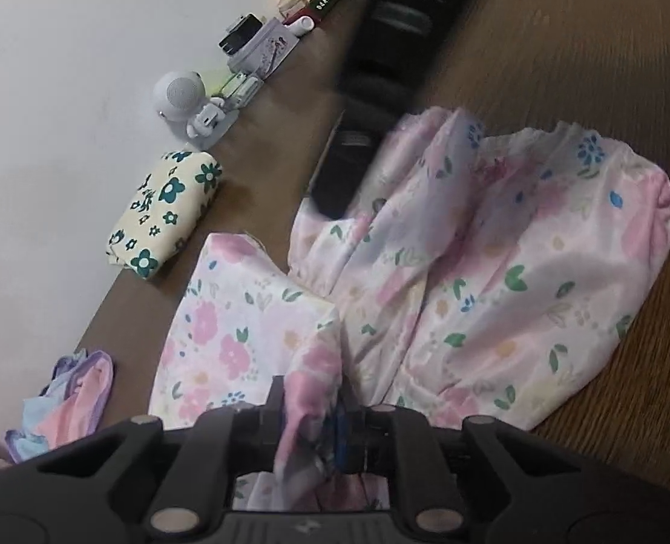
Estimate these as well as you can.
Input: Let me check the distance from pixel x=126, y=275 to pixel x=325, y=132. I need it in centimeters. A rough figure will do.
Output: 38 centimeters
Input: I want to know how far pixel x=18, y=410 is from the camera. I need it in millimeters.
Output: 564 millimeters
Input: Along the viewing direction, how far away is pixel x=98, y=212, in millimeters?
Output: 618 millimeters
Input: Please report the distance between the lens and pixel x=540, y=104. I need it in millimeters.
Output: 198 millimeters
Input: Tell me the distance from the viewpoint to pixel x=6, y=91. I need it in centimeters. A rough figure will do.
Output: 50 centimeters
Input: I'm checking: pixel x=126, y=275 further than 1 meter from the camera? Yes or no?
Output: no
